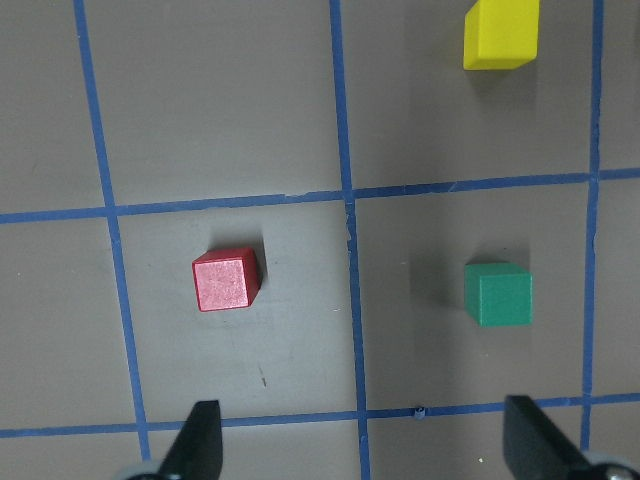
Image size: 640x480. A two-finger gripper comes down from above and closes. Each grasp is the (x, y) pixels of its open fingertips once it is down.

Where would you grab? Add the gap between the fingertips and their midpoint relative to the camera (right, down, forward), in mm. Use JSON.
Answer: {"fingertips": [[197, 243], [257, 310]], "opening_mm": 88, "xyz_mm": [-95, 38, 457]}

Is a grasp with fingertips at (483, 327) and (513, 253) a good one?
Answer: Yes

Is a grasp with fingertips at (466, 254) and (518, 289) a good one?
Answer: No

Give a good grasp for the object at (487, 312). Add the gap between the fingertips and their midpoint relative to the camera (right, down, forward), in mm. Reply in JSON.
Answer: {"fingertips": [[462, 318], [524, 260]], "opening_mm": 83, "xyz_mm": [168, 50, 459]}

